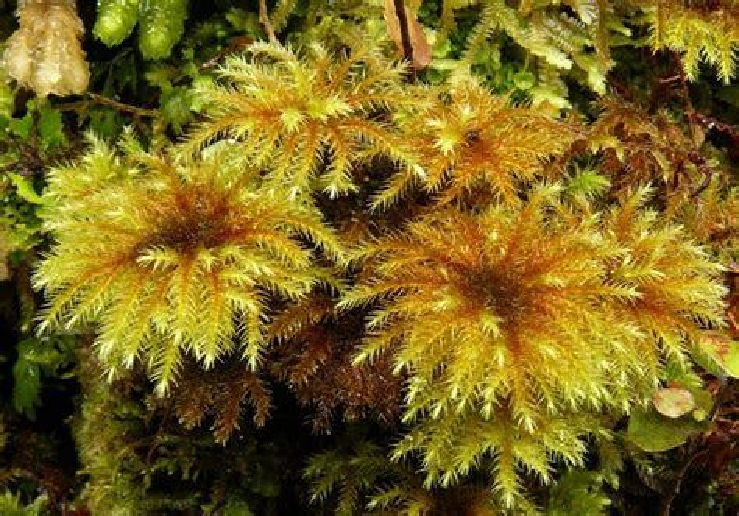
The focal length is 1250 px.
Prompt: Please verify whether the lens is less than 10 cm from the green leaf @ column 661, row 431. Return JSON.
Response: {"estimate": false}

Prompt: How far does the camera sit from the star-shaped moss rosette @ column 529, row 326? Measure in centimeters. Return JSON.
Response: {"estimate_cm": 15.9}

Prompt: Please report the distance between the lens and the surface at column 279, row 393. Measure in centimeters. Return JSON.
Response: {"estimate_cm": 18.0}

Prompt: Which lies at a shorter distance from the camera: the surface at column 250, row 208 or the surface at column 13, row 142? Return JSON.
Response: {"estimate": "surface at column 250, row 208"}

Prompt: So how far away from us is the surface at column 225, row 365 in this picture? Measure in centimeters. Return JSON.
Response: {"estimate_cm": 16.9}

